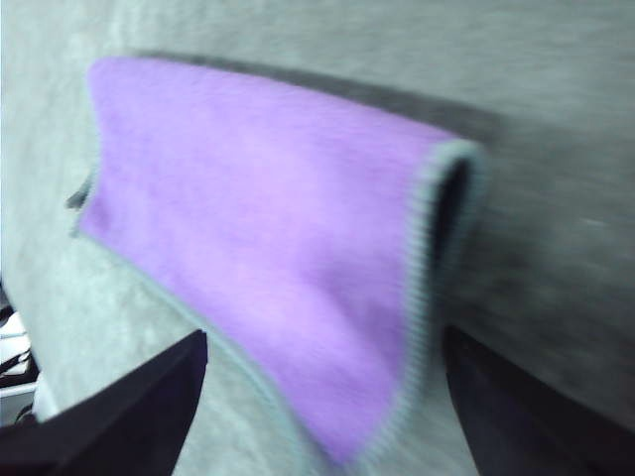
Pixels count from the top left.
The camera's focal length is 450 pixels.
Quick one: depth of point [315, 35]? Use a full sentence.
=> Relative to the camera, point [315, 35] sits at a depth of 16 cm.
How far is the cloth near [268, 239] from me, looking through this camera? Use a full sentence.
=> From where the picture was taken, the cloth near [268, 239] is about 17 cm away.
For this image, determine the depth of point [349, 263]. Use a full sentence.
=> The estimated depth of point [349, 263] from the camera is 13 cm.
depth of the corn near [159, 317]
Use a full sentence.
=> The camera can't see the corn from here.
